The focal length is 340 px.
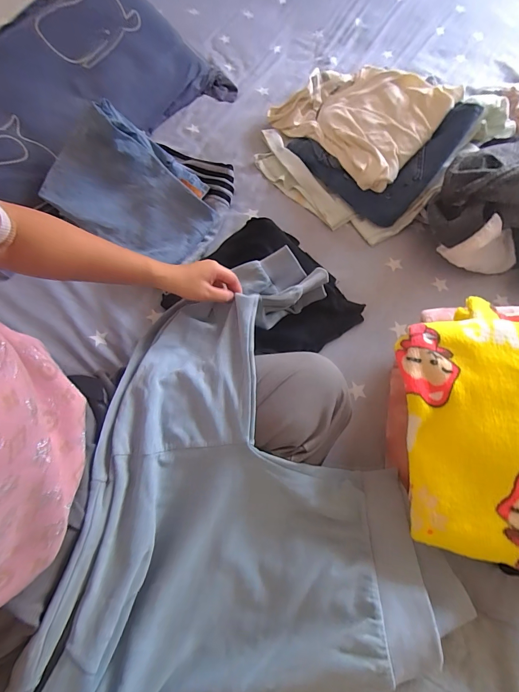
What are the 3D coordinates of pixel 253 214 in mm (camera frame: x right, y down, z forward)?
(-11, -269, 690)

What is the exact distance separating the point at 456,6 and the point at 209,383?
121.1 centimetres

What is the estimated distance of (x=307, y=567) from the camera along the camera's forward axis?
423 mm

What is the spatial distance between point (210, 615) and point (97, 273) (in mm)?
450

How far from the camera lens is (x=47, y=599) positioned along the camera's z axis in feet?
1.204

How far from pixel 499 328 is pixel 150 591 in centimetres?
53.2

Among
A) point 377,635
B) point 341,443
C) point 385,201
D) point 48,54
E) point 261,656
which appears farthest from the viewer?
point 48,54

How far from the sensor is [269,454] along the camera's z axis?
428 millimetres

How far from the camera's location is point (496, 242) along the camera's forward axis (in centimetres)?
59.9

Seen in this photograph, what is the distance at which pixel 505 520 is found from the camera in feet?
1.180

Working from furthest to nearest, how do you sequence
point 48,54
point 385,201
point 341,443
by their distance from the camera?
point 48,54 → point 385,201 → point 341,443

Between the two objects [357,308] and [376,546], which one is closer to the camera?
[376,546]

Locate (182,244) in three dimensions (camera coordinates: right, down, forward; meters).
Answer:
(-0.141, -0.187, 0.625)

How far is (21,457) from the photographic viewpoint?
0.848ft

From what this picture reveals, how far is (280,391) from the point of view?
432 millimetres

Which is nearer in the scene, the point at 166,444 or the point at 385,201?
the point at 166,444

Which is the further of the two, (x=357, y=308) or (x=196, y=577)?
(x=357, y=308)

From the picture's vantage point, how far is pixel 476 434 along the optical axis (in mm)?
385

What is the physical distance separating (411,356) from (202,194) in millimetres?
490

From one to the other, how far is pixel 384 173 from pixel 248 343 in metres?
0.412

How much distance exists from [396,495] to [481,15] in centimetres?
122.1

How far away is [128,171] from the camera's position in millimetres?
647

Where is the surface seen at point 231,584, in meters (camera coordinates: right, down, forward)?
(-0.034, 0.293, 0.434)
